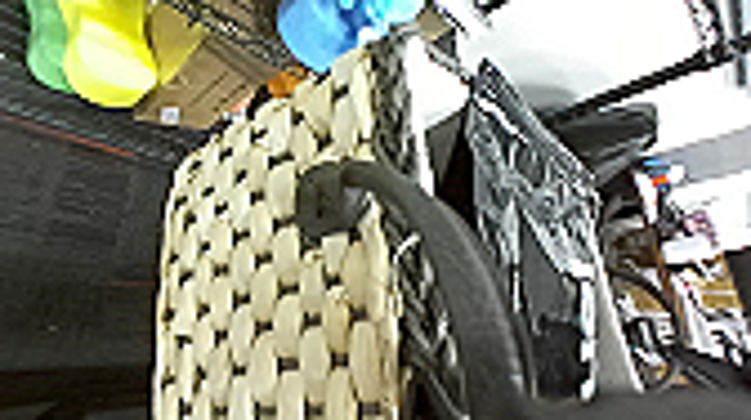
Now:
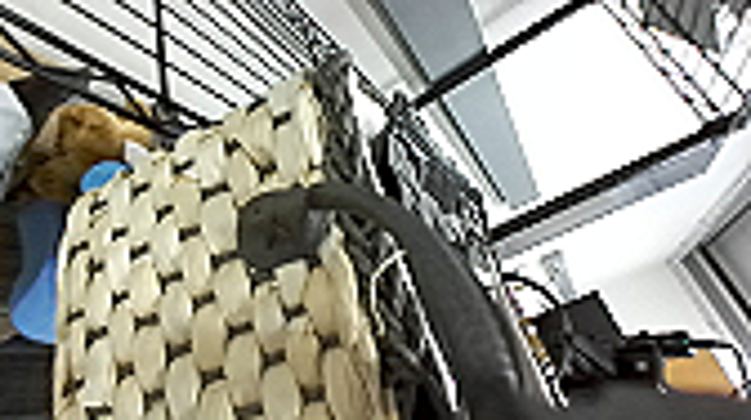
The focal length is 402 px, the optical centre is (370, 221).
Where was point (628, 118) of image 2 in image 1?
out of view
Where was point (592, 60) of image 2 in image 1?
out of view
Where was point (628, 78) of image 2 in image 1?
out of view
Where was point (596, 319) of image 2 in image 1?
out of view
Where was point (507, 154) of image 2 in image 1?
out of view
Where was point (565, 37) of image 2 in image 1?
out of view
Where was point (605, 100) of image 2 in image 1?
out of view
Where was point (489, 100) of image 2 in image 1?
out of view
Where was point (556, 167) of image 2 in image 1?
out of view
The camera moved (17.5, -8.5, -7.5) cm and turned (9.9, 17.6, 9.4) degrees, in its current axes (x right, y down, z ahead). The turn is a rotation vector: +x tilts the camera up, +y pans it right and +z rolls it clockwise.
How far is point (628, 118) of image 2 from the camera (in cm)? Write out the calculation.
Match in image 1: out of view, so can't triangulate
Estimated depth ≈ 122.3 cm
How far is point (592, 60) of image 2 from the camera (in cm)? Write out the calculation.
Match in image 1: out of view, so can't triangulate
Estimated depth ≈ 94.4 cm
